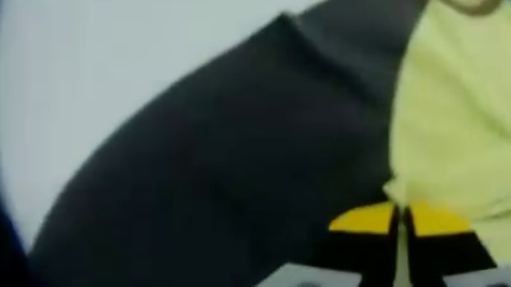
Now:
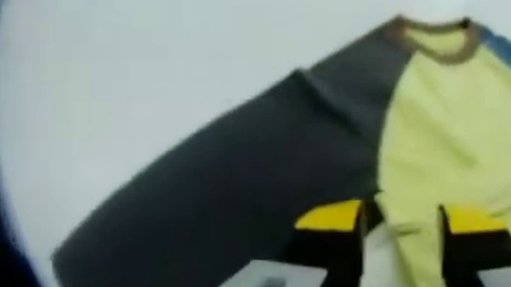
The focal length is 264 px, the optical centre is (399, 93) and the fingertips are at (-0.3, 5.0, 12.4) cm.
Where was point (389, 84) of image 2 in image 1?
[403, 33]
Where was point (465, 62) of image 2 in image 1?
[489, 15]
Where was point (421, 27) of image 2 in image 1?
out of view
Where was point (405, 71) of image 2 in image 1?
[421, 19]
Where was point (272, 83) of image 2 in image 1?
[256, 30]
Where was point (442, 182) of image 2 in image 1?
[471, 157]
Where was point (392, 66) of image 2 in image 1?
[406, 12]
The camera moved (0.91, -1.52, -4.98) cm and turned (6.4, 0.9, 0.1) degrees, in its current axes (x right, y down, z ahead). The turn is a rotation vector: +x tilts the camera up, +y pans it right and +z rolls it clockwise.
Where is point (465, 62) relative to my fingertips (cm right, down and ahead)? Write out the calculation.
In image 1: (489, 15)
Lens distortion: too large to triangulate
Depth by eye ~ 31.8 cm
Right of the camera ~ 8.2 cm
Down from the camera ~ -3.9 cm
From the fingertips = (right, down, depth) - fingertips = (8.2, -3.9, 31.8) - (-0.3, 5.0, 12.4) = (8.5, -8.9, 19.4) cm
Between the fingers? no
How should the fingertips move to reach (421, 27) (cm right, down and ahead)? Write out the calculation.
In image 1: out of view, so can't triangulate
Depth by eye ~ 31.9 cm
Right of the camera ~ 2.7 cm
Down from the camera ~ -8.2 cm
From the fingertips = (right, down, depth) - fingertips = (2.7, -8.2, 31.9) - (-0.3, 5.0, 12.4) = (3.0, -13.2, 19.5) cm
Between the fingers? no
